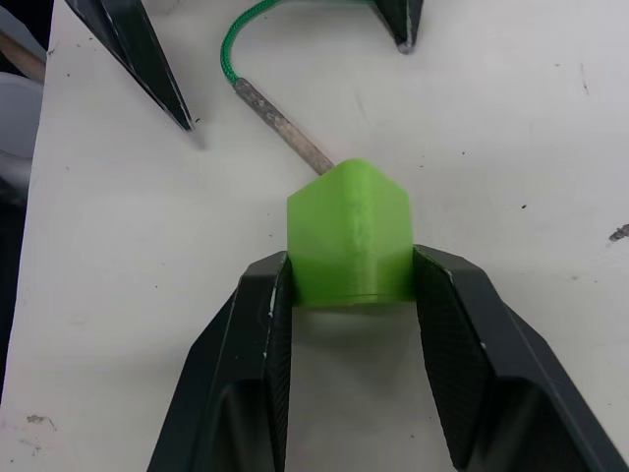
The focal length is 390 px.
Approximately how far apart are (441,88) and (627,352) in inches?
3.41

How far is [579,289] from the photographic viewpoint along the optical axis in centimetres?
9.7

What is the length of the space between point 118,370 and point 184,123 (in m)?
0.07

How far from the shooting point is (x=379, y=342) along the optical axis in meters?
0.10

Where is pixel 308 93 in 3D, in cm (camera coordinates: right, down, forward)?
(-0.2, -4.4, 12.2)

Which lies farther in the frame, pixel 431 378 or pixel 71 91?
pixel 71 91

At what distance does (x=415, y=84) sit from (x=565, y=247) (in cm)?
6.4

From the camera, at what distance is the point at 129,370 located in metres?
0.10

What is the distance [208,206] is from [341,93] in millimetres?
54

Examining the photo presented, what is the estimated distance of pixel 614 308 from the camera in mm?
96

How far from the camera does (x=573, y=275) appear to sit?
3.88 inches

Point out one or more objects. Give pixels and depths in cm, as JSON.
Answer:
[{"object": "lime green block", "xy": [348, 236], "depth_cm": 7.7}]

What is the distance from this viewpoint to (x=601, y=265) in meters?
0.10

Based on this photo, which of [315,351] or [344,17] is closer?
[315,351]

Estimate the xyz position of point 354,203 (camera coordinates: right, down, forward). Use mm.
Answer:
(8, -6, 78)

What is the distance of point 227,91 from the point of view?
123 millimetres

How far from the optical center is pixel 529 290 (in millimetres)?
98
